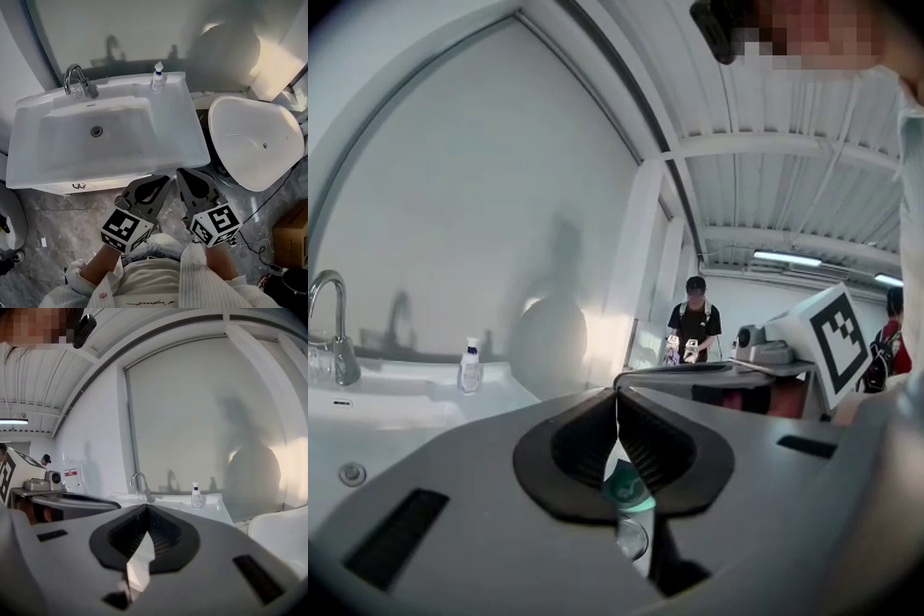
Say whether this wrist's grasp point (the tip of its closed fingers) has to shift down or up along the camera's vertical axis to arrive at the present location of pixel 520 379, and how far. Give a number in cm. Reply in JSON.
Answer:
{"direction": "down", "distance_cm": 30.1}

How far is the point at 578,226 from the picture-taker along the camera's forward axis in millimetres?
961

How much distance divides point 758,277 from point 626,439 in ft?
14.600

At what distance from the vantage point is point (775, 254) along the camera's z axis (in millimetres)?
2304

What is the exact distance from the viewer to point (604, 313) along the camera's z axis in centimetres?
134.5

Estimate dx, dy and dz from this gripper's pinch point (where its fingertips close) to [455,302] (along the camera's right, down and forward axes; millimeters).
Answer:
(-571, -67, 403)

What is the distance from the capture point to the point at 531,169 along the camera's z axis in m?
0.639

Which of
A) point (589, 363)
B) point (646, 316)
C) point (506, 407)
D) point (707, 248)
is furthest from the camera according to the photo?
point (707, 248)

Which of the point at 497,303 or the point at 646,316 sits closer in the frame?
the point at 497,303

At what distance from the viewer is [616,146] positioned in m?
1.084

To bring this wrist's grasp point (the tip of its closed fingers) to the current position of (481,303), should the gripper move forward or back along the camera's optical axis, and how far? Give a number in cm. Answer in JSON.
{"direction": "forward", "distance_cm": 49.2}

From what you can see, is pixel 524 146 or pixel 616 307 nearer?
pixel 524 146

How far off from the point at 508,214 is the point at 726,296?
4.271 metres

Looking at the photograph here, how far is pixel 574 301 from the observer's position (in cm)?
104.8

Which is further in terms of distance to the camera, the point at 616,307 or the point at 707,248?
the point at 707,248

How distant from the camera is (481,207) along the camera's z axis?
0.521m

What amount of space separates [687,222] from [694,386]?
2871 millimetres

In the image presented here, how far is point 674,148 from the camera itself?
1.238m

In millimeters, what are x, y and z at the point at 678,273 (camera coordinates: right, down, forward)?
(1073, -583, 2949)

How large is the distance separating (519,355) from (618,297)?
78.3 cm

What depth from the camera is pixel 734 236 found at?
2533 millimetres

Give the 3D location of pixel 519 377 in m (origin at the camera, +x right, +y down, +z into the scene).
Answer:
(-0.469, 0.338, 0.792)

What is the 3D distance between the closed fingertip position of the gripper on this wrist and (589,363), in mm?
1241

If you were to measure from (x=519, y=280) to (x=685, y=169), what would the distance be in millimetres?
1842

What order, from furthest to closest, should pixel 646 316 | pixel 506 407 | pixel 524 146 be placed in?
pixel 646 316 → pixel 524 146 → pixel 506 407

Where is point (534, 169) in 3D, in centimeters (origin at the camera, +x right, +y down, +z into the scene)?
(-36.5, -62.1, 65.0)

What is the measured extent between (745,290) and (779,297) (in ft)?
2.603
